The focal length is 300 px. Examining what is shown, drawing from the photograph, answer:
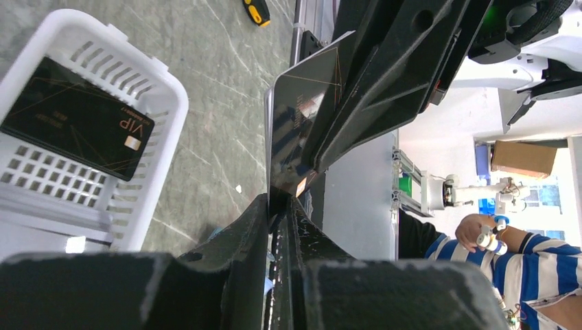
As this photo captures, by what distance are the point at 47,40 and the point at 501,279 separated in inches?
49.49

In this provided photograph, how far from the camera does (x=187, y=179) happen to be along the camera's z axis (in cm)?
29.8

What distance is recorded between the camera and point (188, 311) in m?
0.040

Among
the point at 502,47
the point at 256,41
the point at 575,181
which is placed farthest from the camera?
the point at 575,181

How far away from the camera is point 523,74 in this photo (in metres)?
0.383

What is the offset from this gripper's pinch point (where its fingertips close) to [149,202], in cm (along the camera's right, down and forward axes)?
(-9.9, 0.9, 7.2)

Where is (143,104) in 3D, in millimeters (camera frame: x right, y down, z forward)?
(-130, -55, 262)

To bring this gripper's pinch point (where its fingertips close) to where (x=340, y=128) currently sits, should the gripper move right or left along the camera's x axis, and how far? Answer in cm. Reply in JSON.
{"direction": "right", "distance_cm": 3.0}

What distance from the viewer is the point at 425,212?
1.045 metres

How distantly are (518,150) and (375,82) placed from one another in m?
2.539

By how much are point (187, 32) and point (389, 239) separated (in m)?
0.704

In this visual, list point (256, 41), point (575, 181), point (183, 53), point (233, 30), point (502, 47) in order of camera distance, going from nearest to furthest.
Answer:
point (502, 47)
point (183, 53)
point (233, 30)
point (256, 41)
point (575, 181)

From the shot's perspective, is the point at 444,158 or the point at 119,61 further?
the point at 444,158

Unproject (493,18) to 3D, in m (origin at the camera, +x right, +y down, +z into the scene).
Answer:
(0.153, -0.111, 0.221)

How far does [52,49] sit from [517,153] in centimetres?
261.0

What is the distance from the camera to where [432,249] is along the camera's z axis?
118.4cm

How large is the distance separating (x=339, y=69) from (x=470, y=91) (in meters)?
1.650

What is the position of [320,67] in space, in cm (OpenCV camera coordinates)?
(1.4, -4.4, 13.2)

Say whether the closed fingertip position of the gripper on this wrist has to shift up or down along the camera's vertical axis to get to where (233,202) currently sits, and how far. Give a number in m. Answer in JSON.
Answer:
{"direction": "down", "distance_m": 0.024}

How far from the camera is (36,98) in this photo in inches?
7.47

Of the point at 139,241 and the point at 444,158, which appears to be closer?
the point at 139,241

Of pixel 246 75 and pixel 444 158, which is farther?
pixel 444 158

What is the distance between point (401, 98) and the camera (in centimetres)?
17.4

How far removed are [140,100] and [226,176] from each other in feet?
0.401

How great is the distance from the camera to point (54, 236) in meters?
0.189

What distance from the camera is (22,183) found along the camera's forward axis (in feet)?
0.635

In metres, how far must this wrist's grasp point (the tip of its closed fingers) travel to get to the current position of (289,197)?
0.015
